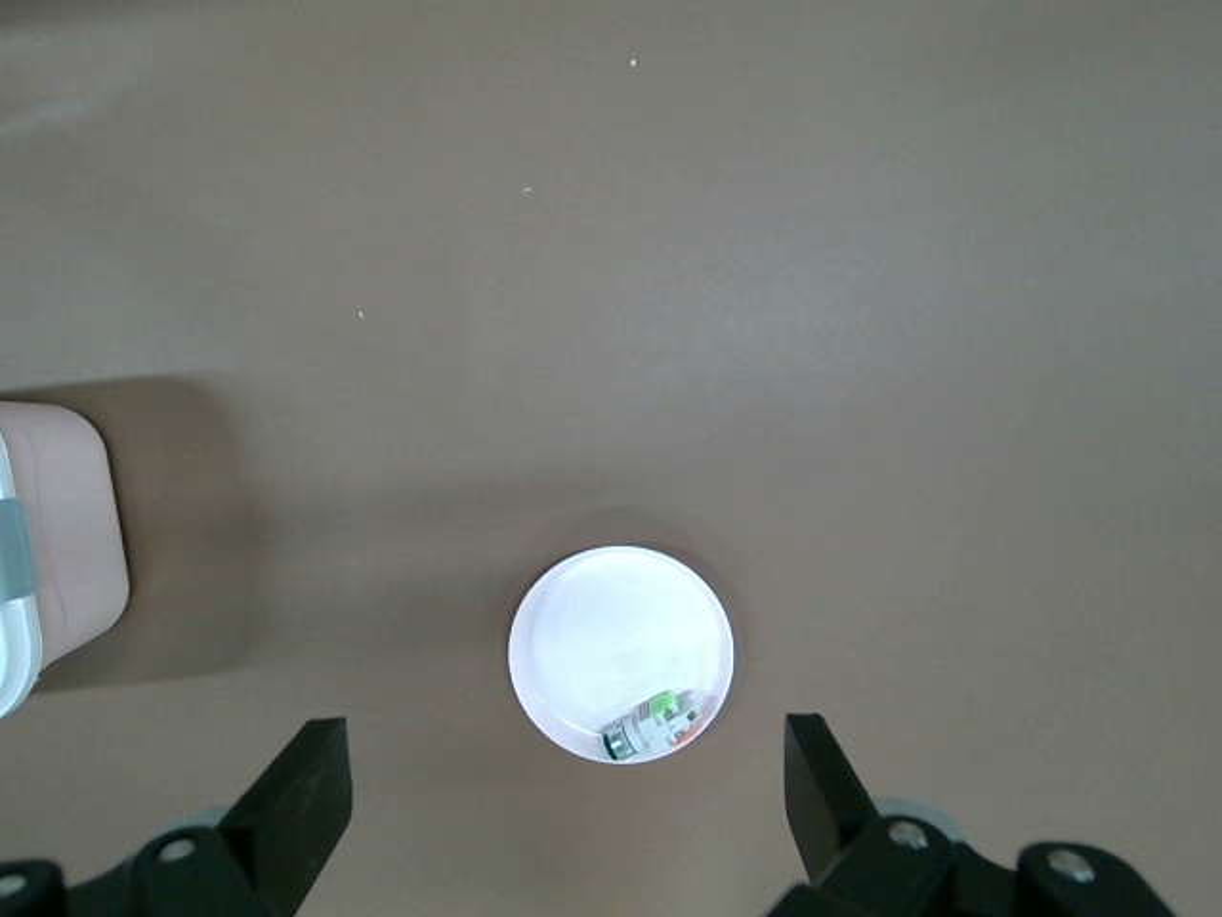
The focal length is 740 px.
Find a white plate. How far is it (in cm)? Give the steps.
Position in the image: (602, 639)
Endpoints: (508, 655), (734, 655)
Size in pixels = 734 - 508 = 226 px
Real size ≈ 18.6 cm
Distance from the camera = focal length * real size / size in pixels = 740 * 18.6 / 226 = 60.9 cm
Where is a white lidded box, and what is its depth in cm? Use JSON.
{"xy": [48, 554], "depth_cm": 50.9}
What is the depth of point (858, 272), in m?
0.589
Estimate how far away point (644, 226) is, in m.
0.589
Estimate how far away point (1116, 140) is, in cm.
57.5
